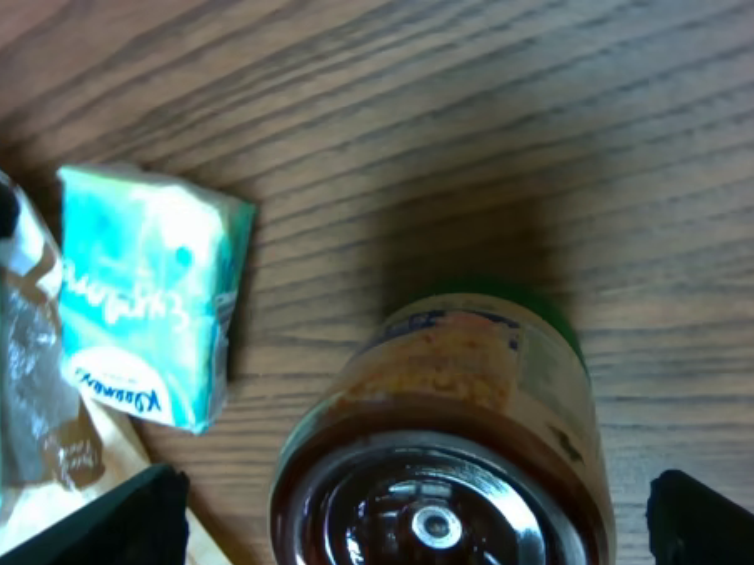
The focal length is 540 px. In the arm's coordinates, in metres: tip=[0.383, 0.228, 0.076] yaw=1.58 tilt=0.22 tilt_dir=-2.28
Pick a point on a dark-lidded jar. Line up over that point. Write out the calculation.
Dark-lidded jar: at (441, 492)
Going straight down, the gripper lands at: (429, 496)
Gap right in the image ≈ 0.003 m
Gap up in the image ≈ 0.002 m
Image right, in the arm's axes = (cos(yaw), sin(yaw)) = (cos(1.58), sin(1.58)) = (-0.009, 1.000)
Image up, in the arm's axes = (-sin(yaw), cos(yaw)) = (-1.000, -0.009)
Move = gap right * image right + gap up * image up = 0.003 * (-0.009, 1.000) + 0.002 * (-1.000, -0.009) = (-0.002, 0.003) m
New position = tip + move = (0.383, 0.228) + (-0.002, 0.003) = (0.381, 0.231) m
Length of the move = sqrt((-0.002)^2 + 0.003^2) = 0.004 m
Lined up before moving (within 0.02 m)? 0.004 < 0.02, so yes
